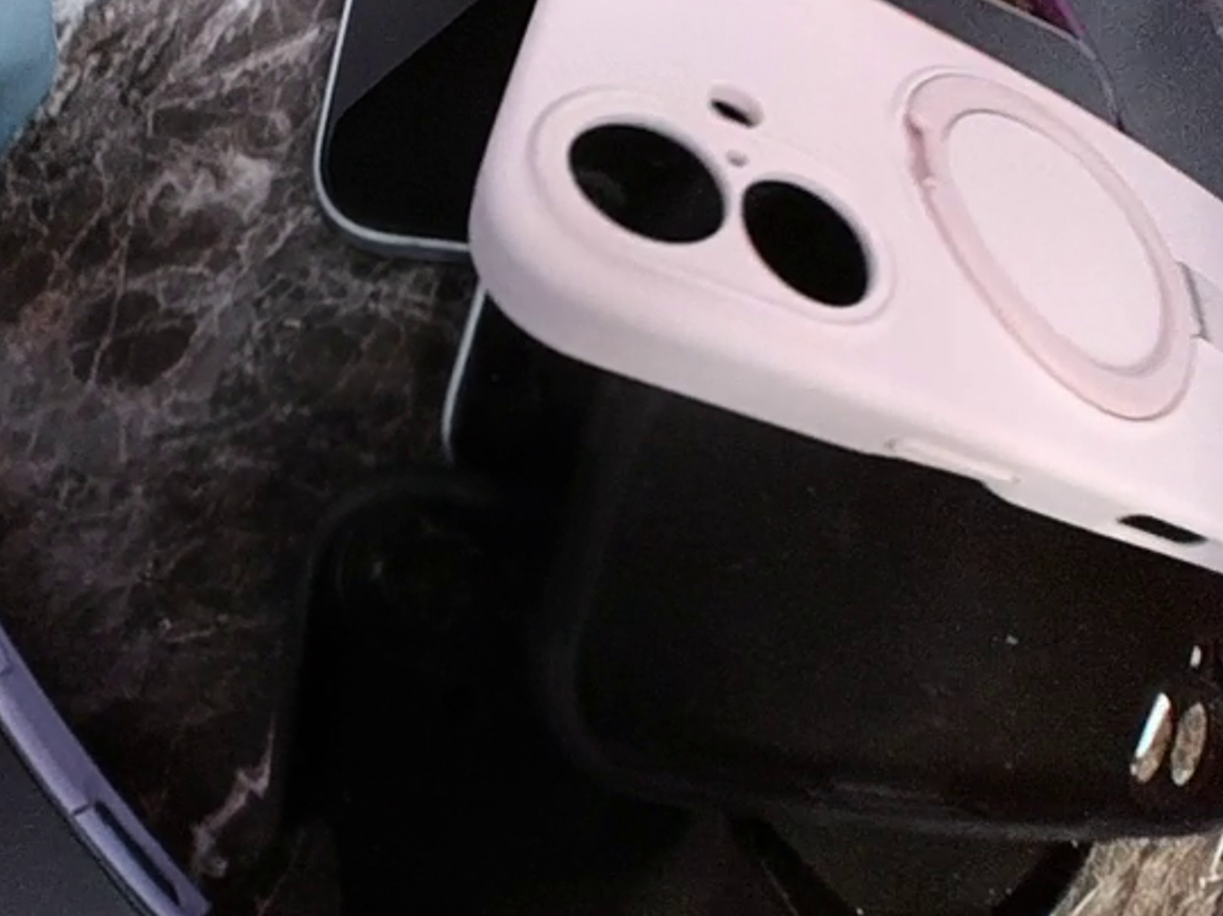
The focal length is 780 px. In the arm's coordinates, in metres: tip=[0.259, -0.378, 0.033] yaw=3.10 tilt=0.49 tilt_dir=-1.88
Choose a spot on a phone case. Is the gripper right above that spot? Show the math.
Phone case: pixel (764, 198)
Going straight down, the gripper lands at: (520, 845)
Error right in the image ≈ 0.023 m
Error up in the image ≈ 0.078 m
Image right, in the arm's axes = (cos(yaw), sin(yaw)) = (cos(3.10), sin(3.10)) = (-0.999, 0.042)
Image up, in the arm's axes = (-sin(yaw), cos(yaw)) = (-0.042, -0.999)
Move = error right * image right + error up * image up = 0.023 * (-0.999, 0.042) + 0.078 * (-0.042, -0.999) = (-0.026, -0.077) m
Target = tip + move = (0.259, -0.378) + (-0.026, -0.077) = (0.233, -0.455) m
Distance to move = sqrt((-0.026)^2 + (-0.077)^2) = 0.081 m
Lined up (within 0.02 m)? 0.081 >= 0.02, so no
